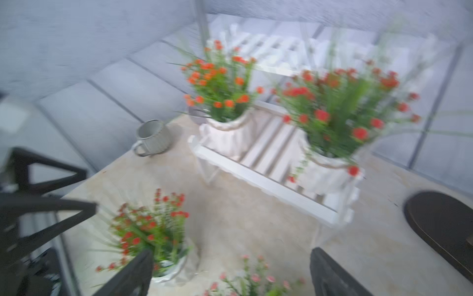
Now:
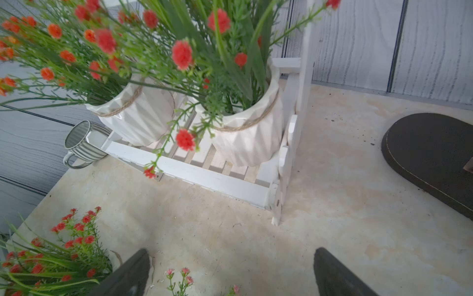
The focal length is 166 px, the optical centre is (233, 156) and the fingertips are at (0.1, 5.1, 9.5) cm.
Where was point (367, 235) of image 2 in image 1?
[388, 275]
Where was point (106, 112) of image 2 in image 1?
[224, 128]
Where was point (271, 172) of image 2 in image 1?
[334, 202]
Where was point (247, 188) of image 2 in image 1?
[318, 208]
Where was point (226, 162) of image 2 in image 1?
[298, 186]
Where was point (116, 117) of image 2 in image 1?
[229, 132]
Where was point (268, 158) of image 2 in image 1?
[333, 192]
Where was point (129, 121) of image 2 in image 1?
[233, 138]
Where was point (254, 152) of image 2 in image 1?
[331, 185]
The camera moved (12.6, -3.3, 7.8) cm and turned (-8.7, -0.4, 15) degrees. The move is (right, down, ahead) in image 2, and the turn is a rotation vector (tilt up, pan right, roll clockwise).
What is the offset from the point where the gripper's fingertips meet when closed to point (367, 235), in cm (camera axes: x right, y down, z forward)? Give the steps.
Same point in image 1: (388, 275)
Lens distortion: small
Corrected for the turn = (388, 275) rotated by (8.7, 0.4, -15) degrees = (400, 202)
Shift in x = 400 − 367 = 33 px
Pixels from centre = 400 − 233 = 167 px
Depth = (focal length × move right − pixels from centre × move ahead) / shift = (166 × 12.6 − 167 × 7.8) / 33 = (2091.6 − 1302.6) / 33 = 789 / 33 = 23.9 cm
Right of the camera ≈ 19.5 cm
Down from the camera ≈ 10.6 cm
From the fingertips = (right, down, depth) − fingertips = (19.5, 10.6, 23.9) − (0.1, 5.1, 9.5) = (19.4, 5.5, 14.4) cm
Would closing now pinch that exact spot? no
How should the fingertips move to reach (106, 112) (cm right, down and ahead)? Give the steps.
Same point in image 1: (224, 128)
Lens distortion: small
Corrected for the turn = (224, 128) rotated by (8.7, 0.4, -15) degrees = (214, 105)
Shift in x = 214 − 106 = 108 px
Pixels from centre = 214 − 233 = -19 px
Depth = (focal length × move right − pixels from centre × move ahead) / shift = (166 × 12.6 − (-19) × 7.8) / 108 = (2091.6 − (-148.2)) / 108 = 2239.8 / 108 = 20.7 cm
Right of the camera ≈ -15.8 cm
Down from the camera ≈ -5.1 cm
From the fingertips = (right, down, depth) − fingertips = (-15.8, -5.1, 20.7) − (0.1, 5.1, 9.5) = (-15.9, -10.2, 11.2) cm
Would closing now pinch that exact spot? no
